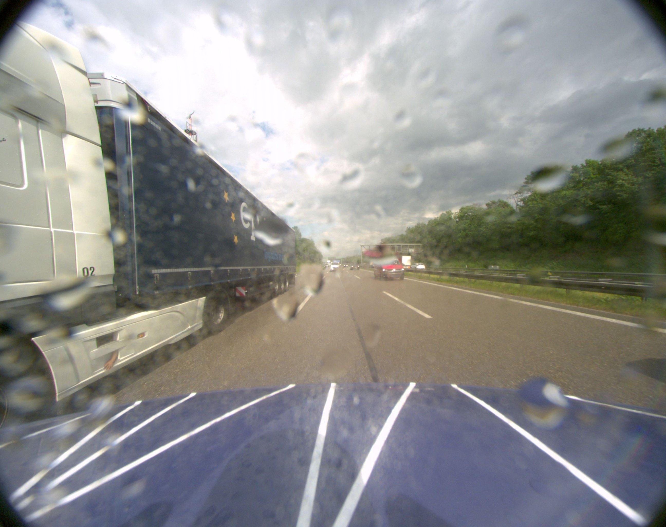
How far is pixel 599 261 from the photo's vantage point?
29061 mm

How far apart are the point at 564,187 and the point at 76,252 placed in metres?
59.2

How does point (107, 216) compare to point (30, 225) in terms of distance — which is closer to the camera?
point (30, 225)

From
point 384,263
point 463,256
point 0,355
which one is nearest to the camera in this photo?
point 0,355

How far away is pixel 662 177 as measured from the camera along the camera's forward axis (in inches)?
1064

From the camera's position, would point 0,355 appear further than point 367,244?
No

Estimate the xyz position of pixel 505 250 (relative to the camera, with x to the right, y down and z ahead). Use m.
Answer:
(37.95, -3.47, 51.81)

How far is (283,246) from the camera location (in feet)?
41.0

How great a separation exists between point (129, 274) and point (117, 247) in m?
0.38

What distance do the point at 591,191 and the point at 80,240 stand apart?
49.0 metres

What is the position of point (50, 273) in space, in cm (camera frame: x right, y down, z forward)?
(-273, 7, 225)

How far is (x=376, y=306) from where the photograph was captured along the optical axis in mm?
8713

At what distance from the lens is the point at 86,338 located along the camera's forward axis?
105 inches

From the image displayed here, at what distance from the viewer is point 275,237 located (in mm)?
10948

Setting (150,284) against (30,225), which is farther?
(150,284)

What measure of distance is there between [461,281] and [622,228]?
1191 inches

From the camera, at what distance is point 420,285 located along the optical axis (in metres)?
15.7

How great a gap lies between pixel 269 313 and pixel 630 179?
45.2 m

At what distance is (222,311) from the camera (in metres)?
5.60

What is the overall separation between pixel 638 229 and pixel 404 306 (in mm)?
37073

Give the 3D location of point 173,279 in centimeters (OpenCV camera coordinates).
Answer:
(-271, 23, 392)

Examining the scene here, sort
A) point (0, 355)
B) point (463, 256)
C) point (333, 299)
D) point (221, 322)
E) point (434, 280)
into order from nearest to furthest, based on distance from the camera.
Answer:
point (0, 355) < point (221, 322) < point (333, 299) < point (434, 280) < point (463, 256)

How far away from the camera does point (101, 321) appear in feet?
8.77
